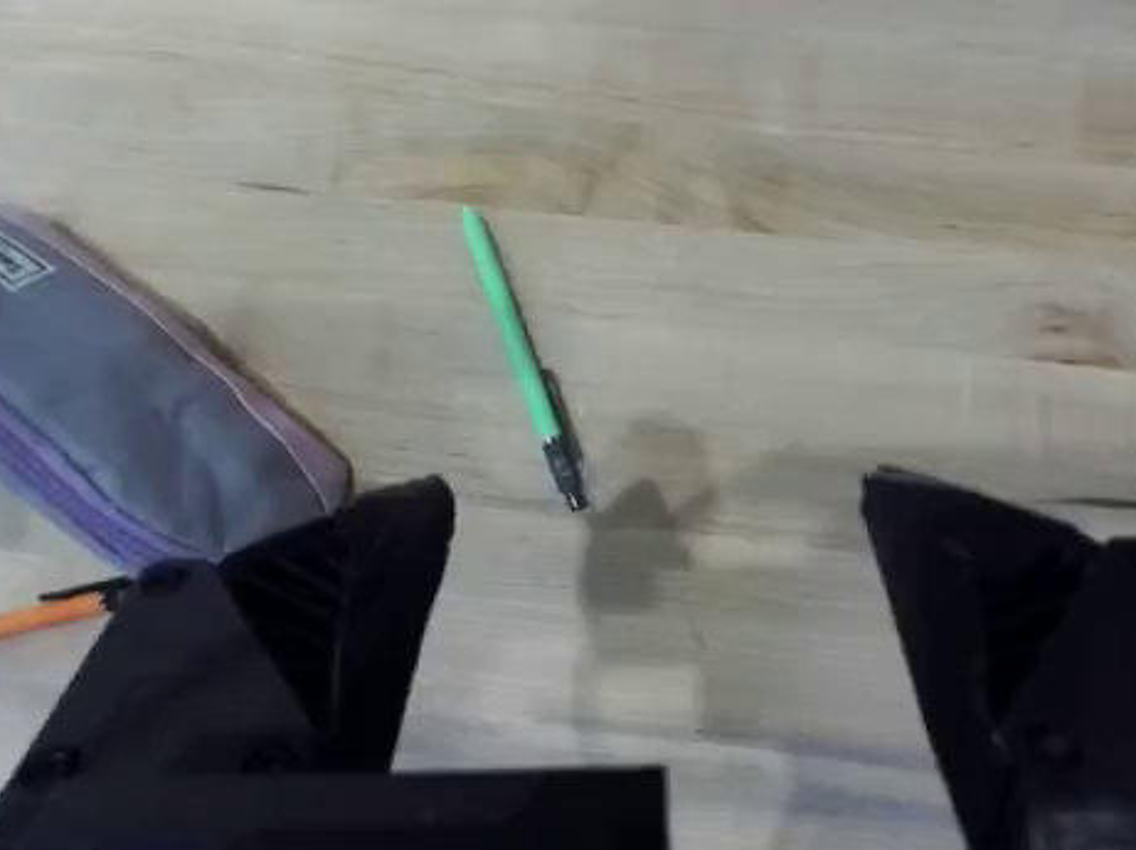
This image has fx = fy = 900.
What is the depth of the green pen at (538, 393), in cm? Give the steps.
Actual span ~ 14.7 cm
Endpoints: (467, 207), (583, 508)
Span in pixels = sqrt((583 - 467)**2 + (508 - 207)**2) = 323 px
Depth = focal length * actual span / span in pixels = 900 * 14.7 / 323 = 41.0 cm
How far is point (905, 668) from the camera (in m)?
0.385
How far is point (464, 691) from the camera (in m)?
0.396
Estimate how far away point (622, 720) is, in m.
0.391
